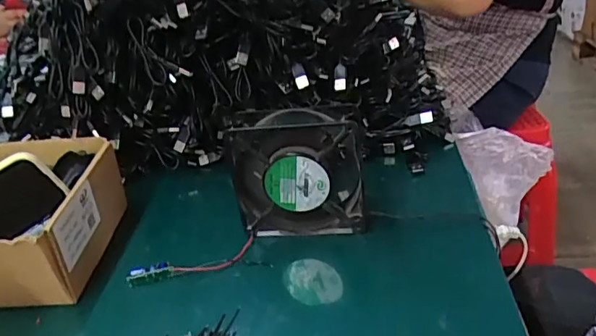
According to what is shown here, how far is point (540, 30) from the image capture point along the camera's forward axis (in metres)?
1.040

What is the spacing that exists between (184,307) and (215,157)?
0.237m

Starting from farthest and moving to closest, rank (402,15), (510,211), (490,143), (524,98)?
(524,98) → (510,211) → (490,143) → (402,15)

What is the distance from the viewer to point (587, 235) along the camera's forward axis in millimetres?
1420

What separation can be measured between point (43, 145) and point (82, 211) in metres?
0.123

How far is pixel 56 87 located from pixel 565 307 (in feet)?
2.041

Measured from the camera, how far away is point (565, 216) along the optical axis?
1471mm

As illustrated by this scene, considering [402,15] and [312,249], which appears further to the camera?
[402,15]

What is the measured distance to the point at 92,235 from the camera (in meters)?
0.487

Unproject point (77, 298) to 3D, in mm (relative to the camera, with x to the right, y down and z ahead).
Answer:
(-197, 116, 449)

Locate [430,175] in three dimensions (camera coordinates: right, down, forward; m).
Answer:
(0.147, 0.008, 0.558)

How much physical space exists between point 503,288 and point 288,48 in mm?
308

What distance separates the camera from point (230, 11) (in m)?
0.494

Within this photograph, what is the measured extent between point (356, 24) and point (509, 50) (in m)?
0.600

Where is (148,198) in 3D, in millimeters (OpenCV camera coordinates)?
(-170, 35, 573)

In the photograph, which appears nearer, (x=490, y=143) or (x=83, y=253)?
(x=83, y=253)

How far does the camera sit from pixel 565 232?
1.429m

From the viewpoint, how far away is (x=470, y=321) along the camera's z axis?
0.383 m

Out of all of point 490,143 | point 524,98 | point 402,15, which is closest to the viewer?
point 402,15

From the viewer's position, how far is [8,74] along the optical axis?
0.602 m

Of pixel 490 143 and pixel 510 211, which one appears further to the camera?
pixel 510 211

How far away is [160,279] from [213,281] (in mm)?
52

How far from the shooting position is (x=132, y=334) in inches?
16.28
